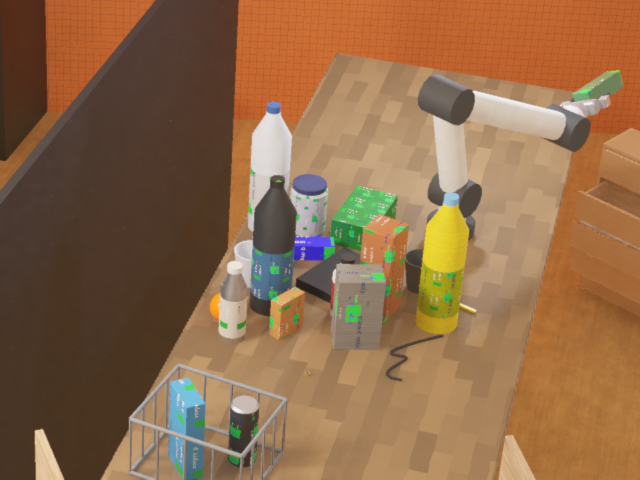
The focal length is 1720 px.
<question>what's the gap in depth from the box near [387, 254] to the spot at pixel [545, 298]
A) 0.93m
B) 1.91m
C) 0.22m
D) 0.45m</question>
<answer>B</answer>
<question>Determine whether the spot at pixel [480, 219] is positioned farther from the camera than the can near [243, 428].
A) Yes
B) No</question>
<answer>A</answer>
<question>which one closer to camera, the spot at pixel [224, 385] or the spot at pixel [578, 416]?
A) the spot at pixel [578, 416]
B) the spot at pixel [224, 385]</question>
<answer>B</answer>
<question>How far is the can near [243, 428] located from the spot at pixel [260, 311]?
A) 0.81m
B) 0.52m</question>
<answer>B</answer>
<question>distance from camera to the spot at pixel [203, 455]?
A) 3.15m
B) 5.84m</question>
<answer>A</answer>
